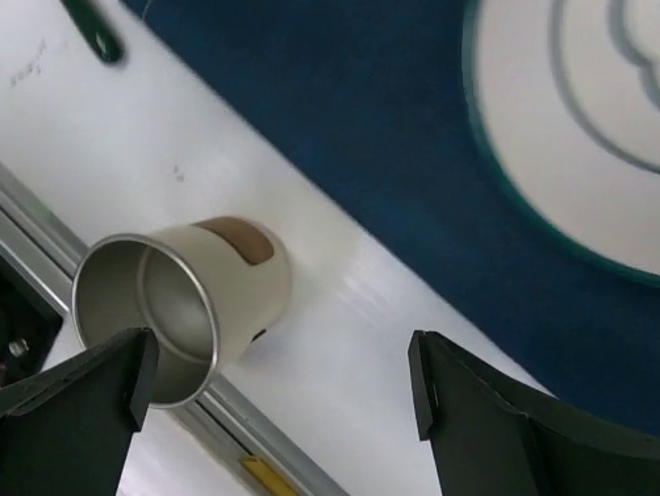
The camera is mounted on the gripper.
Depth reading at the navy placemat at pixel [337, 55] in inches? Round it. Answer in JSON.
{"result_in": 9}
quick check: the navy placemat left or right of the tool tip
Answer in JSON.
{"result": "right"}
